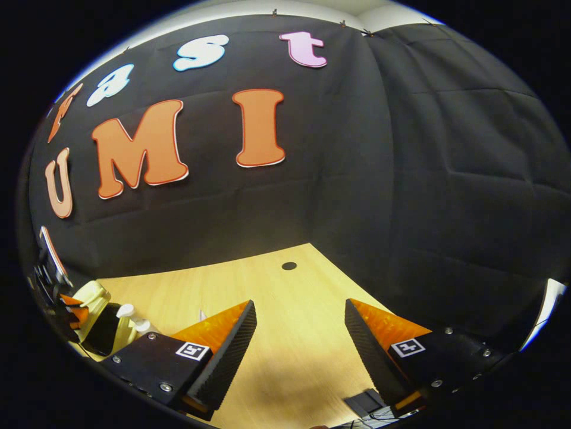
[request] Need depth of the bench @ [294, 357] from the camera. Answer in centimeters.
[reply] Around 27.1 centimetres
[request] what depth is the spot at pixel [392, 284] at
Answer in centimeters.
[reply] Around 68.9 centimetres
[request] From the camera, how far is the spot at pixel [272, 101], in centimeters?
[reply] Around 54.9 centimetres
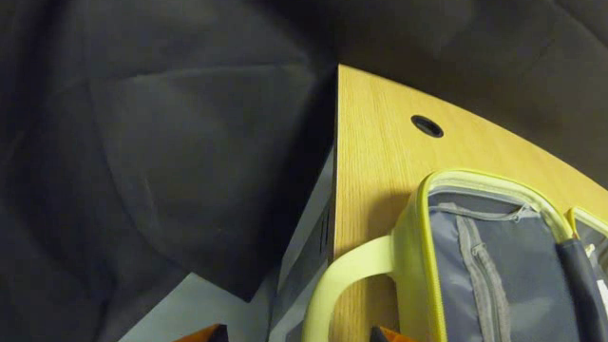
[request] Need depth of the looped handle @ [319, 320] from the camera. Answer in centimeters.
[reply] Around 15.4 centimetres
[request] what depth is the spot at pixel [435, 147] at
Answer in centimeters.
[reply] Around 41.6 centimetres
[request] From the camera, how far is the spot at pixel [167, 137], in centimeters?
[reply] Around 48.5 centimetres
